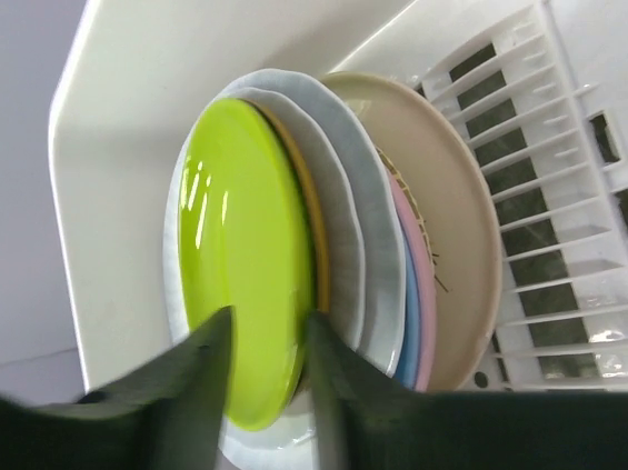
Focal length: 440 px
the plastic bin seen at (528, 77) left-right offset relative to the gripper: 106 millimeters to the right
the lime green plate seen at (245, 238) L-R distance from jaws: 11 millimeters to the left
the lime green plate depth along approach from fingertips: 42 millimeters
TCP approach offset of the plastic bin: 95 millimeters
